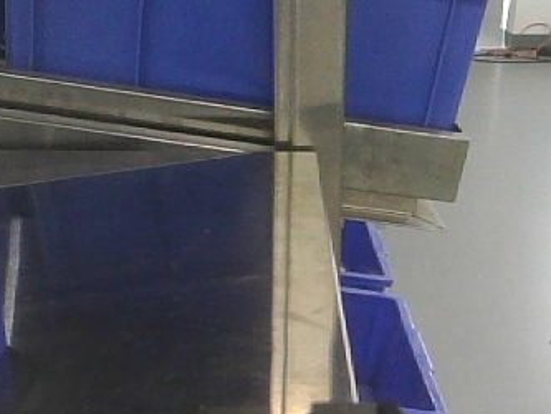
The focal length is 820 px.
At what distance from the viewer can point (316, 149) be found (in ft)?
2.439

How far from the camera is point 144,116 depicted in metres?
0.773

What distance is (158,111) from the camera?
77.4 centimetres

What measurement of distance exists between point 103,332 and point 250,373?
0.088m

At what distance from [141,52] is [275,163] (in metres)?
0.184

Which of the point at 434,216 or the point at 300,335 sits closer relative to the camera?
the point at 300,335

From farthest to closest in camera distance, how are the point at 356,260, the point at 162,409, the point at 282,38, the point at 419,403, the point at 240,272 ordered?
the point at 356,260
the point at 419,403
the point at 282,38
the point at 240,272
the point at 162,409

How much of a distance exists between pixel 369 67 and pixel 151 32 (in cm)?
20.9

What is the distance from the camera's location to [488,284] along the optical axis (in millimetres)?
2078

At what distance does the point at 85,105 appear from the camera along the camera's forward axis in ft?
2.521

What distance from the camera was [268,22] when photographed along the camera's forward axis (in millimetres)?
772

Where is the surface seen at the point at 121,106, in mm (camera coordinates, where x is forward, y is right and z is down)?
(771, -144, -94)

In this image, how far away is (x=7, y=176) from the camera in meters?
0.673

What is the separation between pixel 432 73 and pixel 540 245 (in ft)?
5.357

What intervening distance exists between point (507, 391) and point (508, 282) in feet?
1.666

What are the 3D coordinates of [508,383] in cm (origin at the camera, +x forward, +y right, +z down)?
(165.4, 47.7, 36.1)

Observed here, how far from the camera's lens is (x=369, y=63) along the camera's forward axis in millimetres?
785

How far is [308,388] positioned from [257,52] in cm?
46.5

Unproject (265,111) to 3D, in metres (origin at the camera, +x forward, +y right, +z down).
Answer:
(0.774, -0.009, -0.090)

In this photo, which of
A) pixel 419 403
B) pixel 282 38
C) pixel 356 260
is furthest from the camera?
pixel 356 260

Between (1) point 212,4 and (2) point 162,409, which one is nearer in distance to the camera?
(2) point 162,409

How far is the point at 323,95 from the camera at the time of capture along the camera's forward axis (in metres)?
0.730

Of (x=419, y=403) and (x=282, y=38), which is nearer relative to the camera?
(x=282, y=38)
